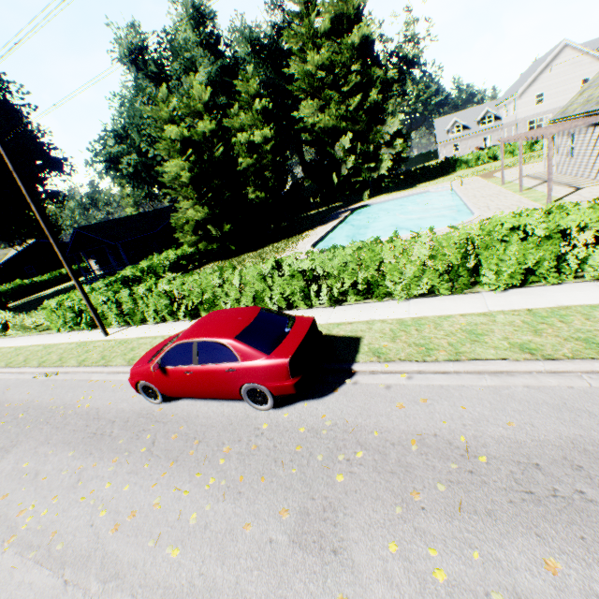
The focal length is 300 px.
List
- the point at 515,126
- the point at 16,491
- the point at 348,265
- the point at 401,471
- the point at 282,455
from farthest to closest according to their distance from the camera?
the point at 515,126 → the point at 348,265 → the point at 16,491 → the point at 282,455 → the point at 401,471

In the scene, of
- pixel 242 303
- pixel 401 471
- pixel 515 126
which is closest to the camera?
pixel 401 471

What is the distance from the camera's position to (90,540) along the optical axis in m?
4.33

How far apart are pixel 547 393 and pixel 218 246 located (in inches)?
925

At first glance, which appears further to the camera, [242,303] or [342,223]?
[342,223]

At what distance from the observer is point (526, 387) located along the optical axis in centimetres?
480

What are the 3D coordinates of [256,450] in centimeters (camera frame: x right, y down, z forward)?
(-72, 255, 506)

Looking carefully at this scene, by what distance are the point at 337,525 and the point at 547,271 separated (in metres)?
7.24

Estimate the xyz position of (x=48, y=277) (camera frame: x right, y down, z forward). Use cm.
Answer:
(-3456, -302, 4119)

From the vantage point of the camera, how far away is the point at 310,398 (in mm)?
5949

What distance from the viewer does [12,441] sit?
739 cm

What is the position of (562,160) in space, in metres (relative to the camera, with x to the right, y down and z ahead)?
(17.37, -9.19, 19.81)

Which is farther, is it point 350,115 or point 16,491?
point 350,115

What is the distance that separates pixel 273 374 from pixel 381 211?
32888 millimetres

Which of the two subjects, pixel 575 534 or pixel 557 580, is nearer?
pixel 557 580

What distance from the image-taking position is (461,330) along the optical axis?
21.3ft

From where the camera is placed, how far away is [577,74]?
40.5m

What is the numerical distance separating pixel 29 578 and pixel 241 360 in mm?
3991

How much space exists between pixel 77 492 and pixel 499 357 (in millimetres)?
7885

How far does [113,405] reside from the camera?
25.2 feet

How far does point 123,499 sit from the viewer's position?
4855 mm

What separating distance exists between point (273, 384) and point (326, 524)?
234 centimetres

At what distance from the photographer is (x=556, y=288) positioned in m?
7.06
